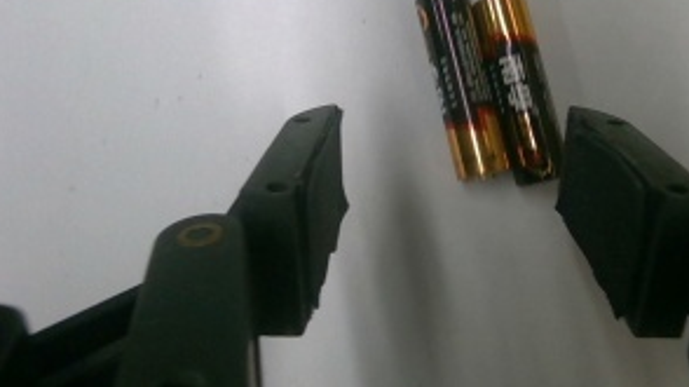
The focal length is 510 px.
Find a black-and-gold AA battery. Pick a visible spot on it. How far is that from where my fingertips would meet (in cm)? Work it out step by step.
Where the fingertips would meet: at (451, 163), depth ~ 11.2 cm
Black-and-gold AA battery: at (472, 132), depth ~ 12.5 cm
Forward = object depth - fingertip depth = 12.5 - 11.2 = 1.3 cm
Right of the fingertips ~ 0.6 cm
Down from the fingertips ~ -0.7 cm
Total distance = sqrt(forward**2 + right**2 + down**2) = sqrt(1.3**2 + 0.6**2 + (-0.7)**2) = 1.6 cm
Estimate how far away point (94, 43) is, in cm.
13.7
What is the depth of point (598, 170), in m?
0.087
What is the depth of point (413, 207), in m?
0.134
